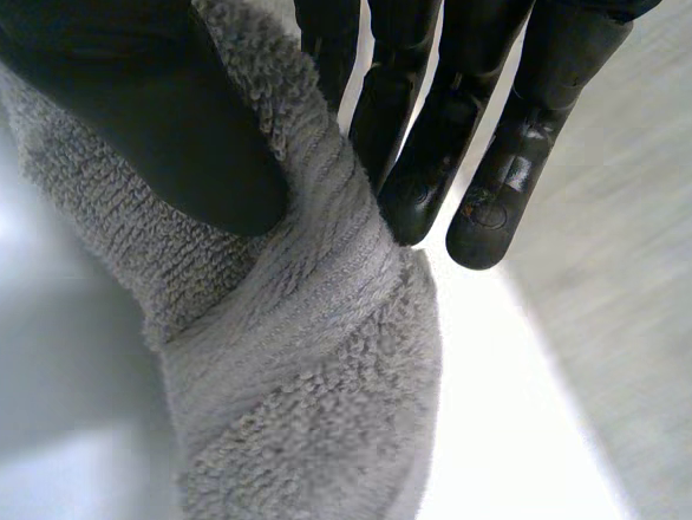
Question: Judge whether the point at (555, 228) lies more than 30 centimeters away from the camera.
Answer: Yes

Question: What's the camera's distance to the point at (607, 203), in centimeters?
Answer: 57

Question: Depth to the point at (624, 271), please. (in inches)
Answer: 22

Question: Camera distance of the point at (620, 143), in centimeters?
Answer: 56

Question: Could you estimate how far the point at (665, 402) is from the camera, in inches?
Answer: 22

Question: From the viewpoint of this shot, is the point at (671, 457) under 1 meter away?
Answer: Yes

